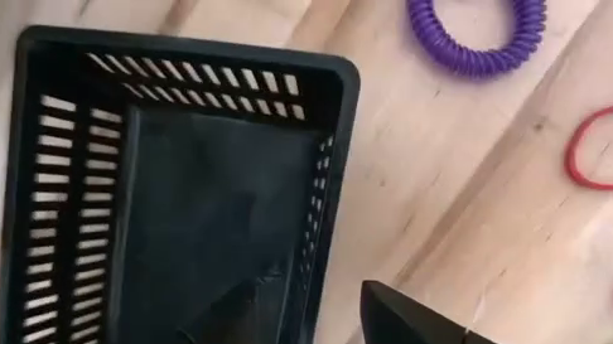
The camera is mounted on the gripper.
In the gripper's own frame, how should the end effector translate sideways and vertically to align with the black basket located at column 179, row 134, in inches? 2.0 inches left, 1.3 inches up
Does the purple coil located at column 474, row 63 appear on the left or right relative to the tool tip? right
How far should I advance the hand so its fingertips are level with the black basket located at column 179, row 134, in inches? 3.3 inches
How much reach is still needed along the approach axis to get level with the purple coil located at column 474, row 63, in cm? 6.7 centimetres
